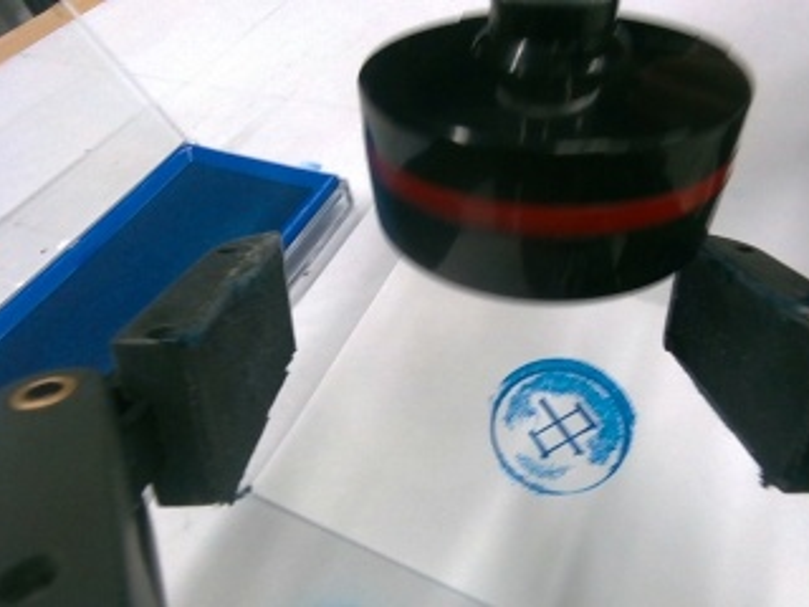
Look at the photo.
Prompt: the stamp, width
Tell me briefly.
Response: Looks like 4 centimeters.

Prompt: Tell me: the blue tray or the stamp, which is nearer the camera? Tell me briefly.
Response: The stamp is nearer the lens.

